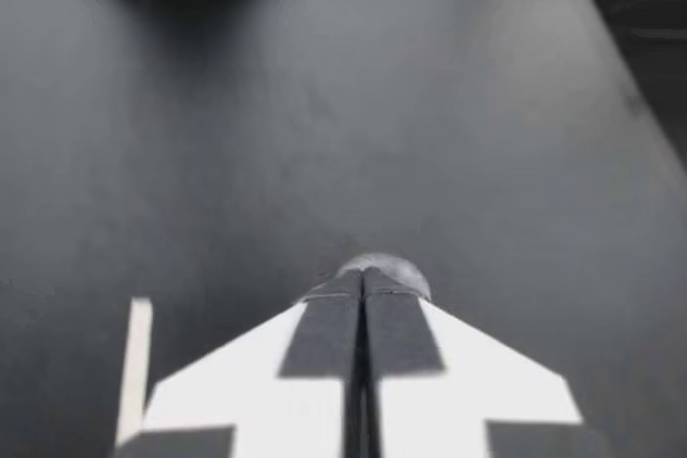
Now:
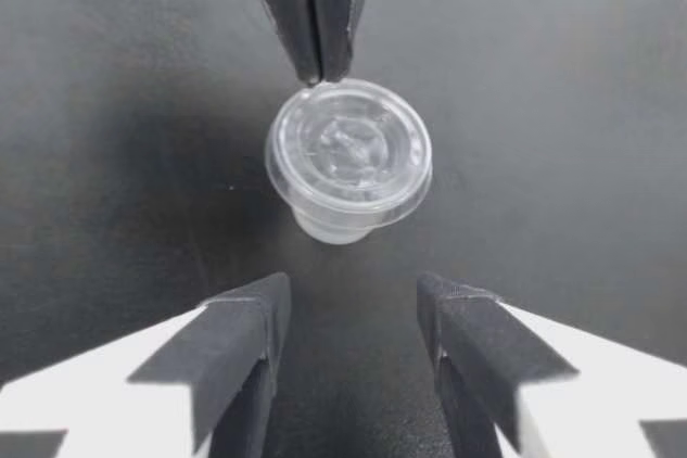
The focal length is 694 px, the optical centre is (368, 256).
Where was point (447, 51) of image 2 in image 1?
[439, 231]
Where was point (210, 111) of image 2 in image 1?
[290, 280]
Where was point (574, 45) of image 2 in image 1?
[524, 220]
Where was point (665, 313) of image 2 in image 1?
[592, 395]
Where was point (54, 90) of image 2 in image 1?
[196, 273]
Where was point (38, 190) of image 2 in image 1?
[191, 335]
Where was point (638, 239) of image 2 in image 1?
[572, 348]
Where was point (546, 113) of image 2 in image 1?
[507, 267]
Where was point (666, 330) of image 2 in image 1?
[593, 407]
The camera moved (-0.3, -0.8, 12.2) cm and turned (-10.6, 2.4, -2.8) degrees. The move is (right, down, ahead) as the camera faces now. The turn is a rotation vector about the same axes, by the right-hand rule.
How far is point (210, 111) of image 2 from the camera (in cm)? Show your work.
Same point in image 1: (290, 280)
Lens distortion: small
With the camera's turn undone = (290, 280) rotated by (10.6, -2.4, 2.8) degrees = (261, 146)
Disparity in x = 261 - 210 = 51 px
Pixels from centre = 261 - 368 = -107 px
Depth = (focal length * move right - pixels from centre * move ahead) / disparity = (694 * (-0.3) - (-107) * 12.2) / 51 = (-208.2 - (-1305.4)) / 51 = 1097.2 / 51 = 21.5 cm
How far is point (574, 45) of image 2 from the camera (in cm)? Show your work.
Same point in image 1: (524, 220)
Lens distortion: small
With the camera's turn undone = (524, 220) rotated by (10.6, -2.4, 2.8) degrees = (502, 97)
Disparity in x = 502 - 574 = -72 px
Pixels from centre = 502 - 368 = 134 px
Depth = (focal length * move right - pixels from centre * move ahead) / disparity = (694 * (-0.3) - 134 * 12.2) / (-72) = (-208.2 - 1634.8) / (-72) = -1843 / (-72) = 25.6 cm
